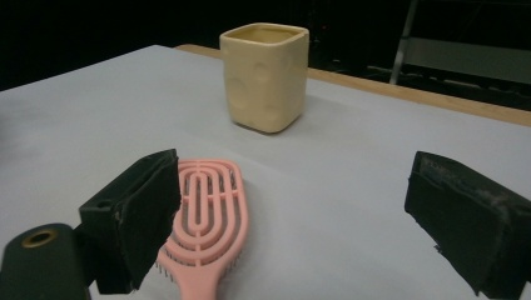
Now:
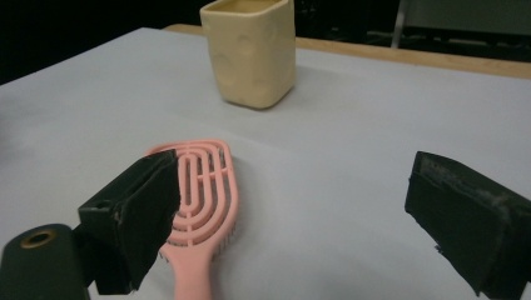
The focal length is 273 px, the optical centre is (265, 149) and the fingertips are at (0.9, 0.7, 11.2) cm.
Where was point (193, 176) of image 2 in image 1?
[203, 196]
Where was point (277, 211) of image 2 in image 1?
[283, 237]
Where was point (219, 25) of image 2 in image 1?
[238, 51]
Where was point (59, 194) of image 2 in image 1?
[62, 199]
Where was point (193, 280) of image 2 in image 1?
out of view
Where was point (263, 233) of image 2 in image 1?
[269, 258]
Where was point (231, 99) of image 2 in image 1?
[240, 121]
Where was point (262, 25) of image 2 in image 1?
[279, 55]
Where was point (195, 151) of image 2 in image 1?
[206, 171]
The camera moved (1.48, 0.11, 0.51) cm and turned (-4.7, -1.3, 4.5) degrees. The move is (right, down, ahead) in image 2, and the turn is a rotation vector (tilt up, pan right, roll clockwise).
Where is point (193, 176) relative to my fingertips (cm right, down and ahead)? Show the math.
Match in image 1: (203, 196)
Lens distortion: small
With the camera's turn undone = (203, 196) rotated by (4.7, 1.3, -4.5) degrees = (213, 177)
Parallax in x = 213 - 193 = 20 px
Pixels from centre = 213 - 265 = -52 px
Depth = (focal length * move right - pixels from centre * move ahead) / parallax = (273 * 1.48 - (-52) * 0.51) / 20 = (404.04 - (-26.52)) / 20 = 430.56 / 20 = 21.5 cm
Right of the camera = (x - centre x) * depth / focal length = (193 - 265) * 21.5 / 273 = -5.7 cm
Down from the camera = (y - centre y) * depth / focal length = (176 - 149) * 21.5 / 273 = 2.1 cm
From the fingertips = (right, down, depth) - fingertips = (-5.7, 2.1, 21.5) - (0.9, 0.7, 11.2) = (-6.6, 1.4, 10.3) cm
Between the fingers? no
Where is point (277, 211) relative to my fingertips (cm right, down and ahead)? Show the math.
Match in image 1: (283, 237)
Lens distortion: small
With the camera's turn undone = (283, 237) rotated by (4.7, 1.3, -4.5) degrees = (295, 211)
Parallax in x = 295 - 277 = 18 px
Pixels from centre = 295 - 265 = 30 px
Depth = (focal length * move right - pixels from centre * move ahead) / parallax = (273 * 1.48 - 30 * 0.51) / 18 = (404.04 - 15.3) / 18 = 388.74 / 18 = 21.6 cm
Right of the camera = (x - centre x) * depth / focal length = (277 - 265) * 21.6 / 273 = 0.9 cm
Down from the camera = (y - centre y) * depth / focal length = (211 - 149) * 21.6 / 273 = 4.9 cm
From the fingertips = (right, down, depth) - fingertips = (0.9, 4.9, 21.6) - (0.9, 0.7, 11.2) = (0.0, 4.2, 10.4) cm
Between the fingers? no
